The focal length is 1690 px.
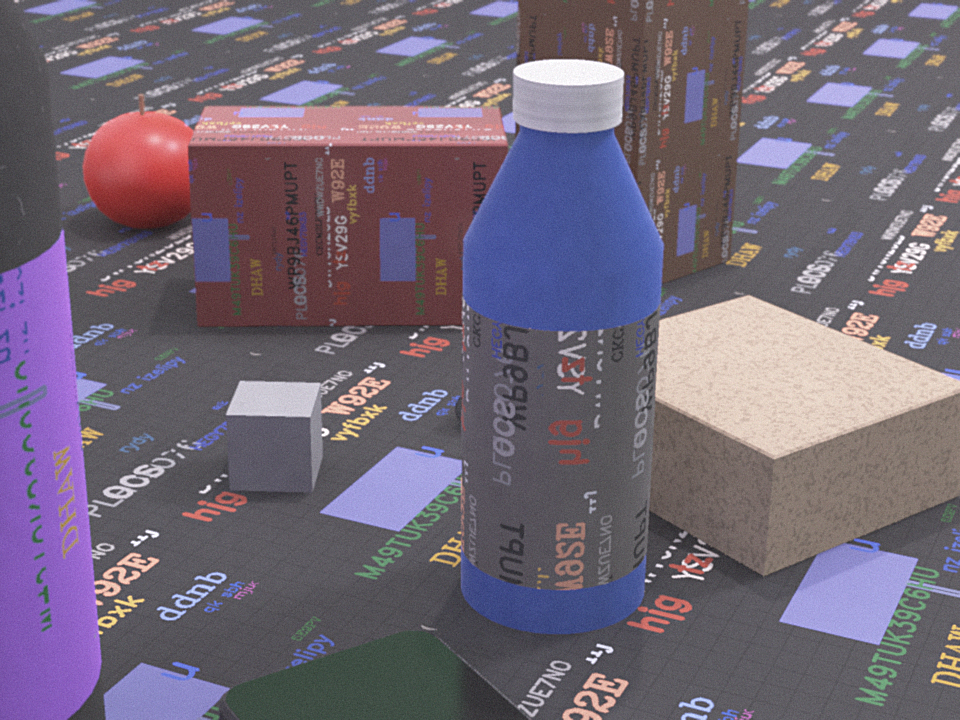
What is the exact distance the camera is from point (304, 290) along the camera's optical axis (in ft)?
2.35

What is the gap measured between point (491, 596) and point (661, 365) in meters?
0.12

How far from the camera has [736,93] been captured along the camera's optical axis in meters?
0.77

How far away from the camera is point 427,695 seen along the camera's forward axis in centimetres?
45.4

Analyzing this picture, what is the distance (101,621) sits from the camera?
1.647 feet

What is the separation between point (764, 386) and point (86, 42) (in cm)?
81.0

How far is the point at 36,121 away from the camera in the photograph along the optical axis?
344 millimetres

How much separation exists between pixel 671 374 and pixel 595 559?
10.1 cm

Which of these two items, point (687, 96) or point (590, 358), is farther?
point (687, 96)

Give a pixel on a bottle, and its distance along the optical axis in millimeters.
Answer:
(559,364), 465 millimeters

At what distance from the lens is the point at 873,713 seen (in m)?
0.46

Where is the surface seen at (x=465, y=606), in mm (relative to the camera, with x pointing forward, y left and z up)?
(512, 4, -75)

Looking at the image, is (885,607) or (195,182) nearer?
(885,607)

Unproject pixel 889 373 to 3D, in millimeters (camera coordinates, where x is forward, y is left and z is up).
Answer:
(574, -139, -5)

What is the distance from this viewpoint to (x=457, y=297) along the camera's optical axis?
0.72 meters

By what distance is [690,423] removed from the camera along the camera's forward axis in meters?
0.54

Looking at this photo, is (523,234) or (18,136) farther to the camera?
(523,234)

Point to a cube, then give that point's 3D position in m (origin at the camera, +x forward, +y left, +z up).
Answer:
[274, 436], at (0.573, 0.070, -0.026)

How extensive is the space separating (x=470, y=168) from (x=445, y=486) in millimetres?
166
